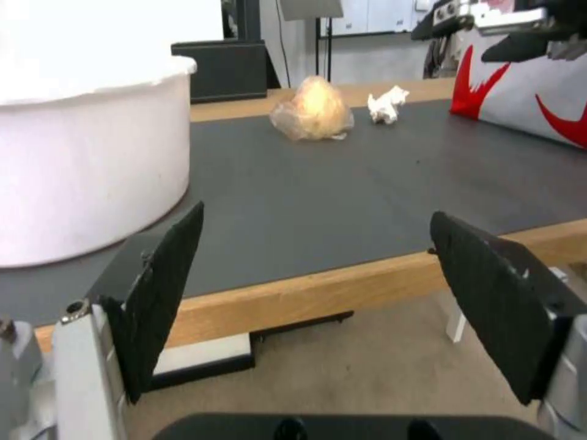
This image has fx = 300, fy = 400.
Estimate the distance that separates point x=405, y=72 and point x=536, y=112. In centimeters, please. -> 350 centimeters
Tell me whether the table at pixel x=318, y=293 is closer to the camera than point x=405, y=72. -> Yes
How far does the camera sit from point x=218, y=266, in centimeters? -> 21 centimeters
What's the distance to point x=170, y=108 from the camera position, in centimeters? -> 23 centimeters
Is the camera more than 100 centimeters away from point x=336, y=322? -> Yes
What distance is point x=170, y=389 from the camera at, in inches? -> 43 inches
